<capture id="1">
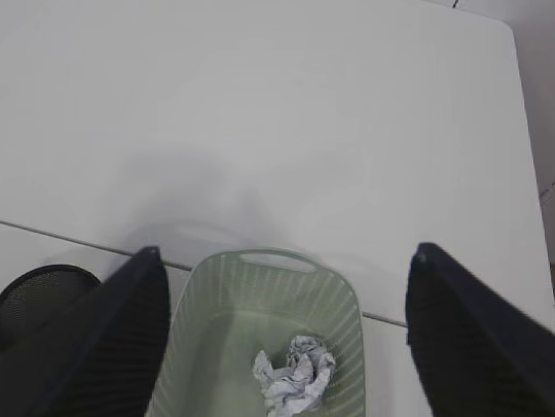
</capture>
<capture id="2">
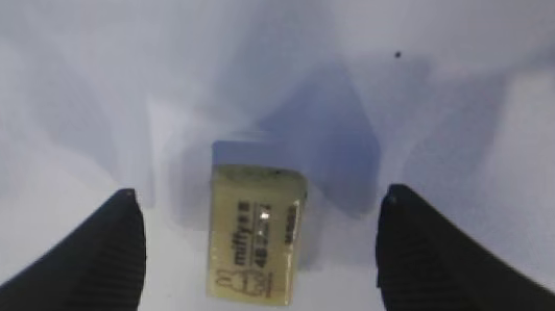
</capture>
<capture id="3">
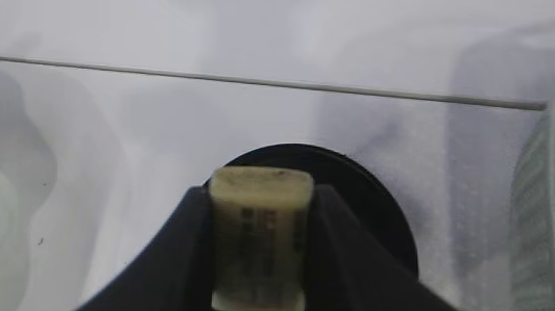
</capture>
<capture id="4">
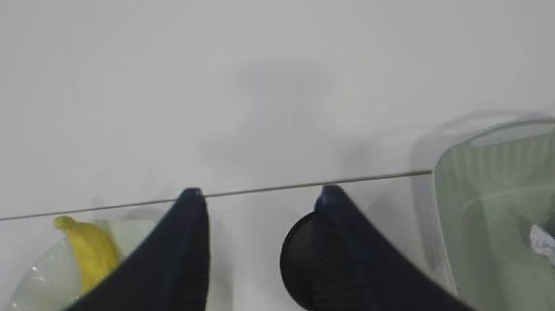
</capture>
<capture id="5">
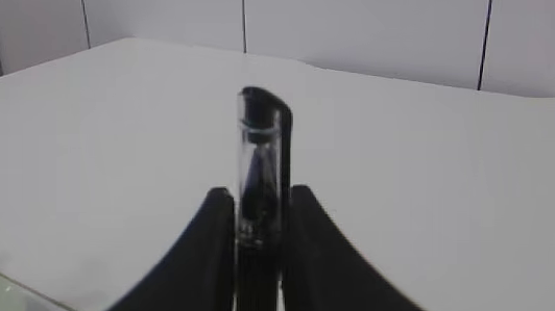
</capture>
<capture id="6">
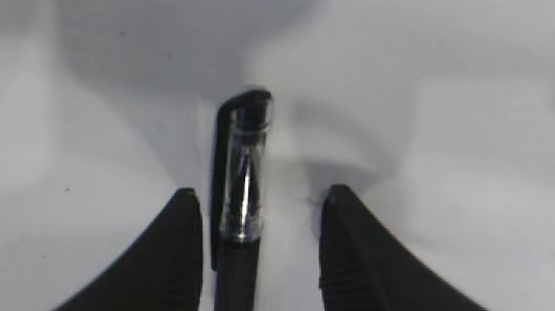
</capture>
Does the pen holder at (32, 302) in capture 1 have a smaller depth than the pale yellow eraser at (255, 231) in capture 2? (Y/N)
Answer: N
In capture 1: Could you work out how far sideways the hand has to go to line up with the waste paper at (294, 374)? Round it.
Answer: 1 centimetre to the right
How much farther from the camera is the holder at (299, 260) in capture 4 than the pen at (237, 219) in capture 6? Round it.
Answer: 32 centimetres
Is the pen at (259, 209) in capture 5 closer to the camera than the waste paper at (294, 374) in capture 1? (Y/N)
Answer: Y
